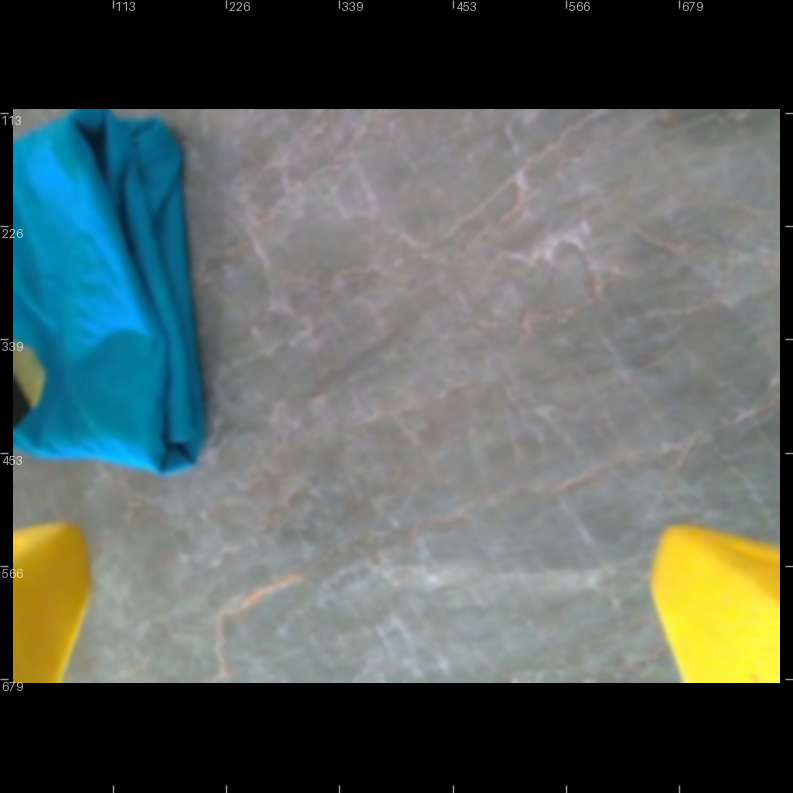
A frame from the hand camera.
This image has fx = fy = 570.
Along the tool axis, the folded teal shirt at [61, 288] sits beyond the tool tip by 8.7 in.
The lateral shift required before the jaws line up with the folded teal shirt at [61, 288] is 6.7 in left.
